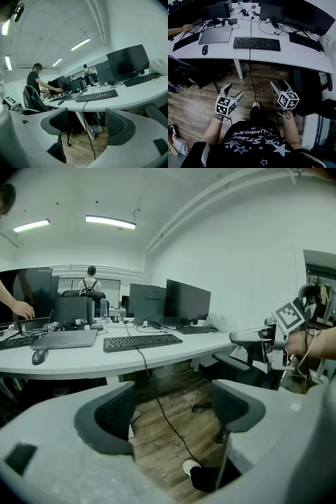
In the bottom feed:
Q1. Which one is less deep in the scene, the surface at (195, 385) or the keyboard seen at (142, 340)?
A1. the keyboard seen at (142, 340)

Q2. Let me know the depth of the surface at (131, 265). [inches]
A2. 108.1 in

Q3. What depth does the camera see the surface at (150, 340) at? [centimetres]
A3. 54.9 cm

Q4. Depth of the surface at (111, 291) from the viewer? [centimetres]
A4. 317.1 cm

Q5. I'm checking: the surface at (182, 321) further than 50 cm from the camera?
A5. yes

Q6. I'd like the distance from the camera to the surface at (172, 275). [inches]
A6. 86.8 in

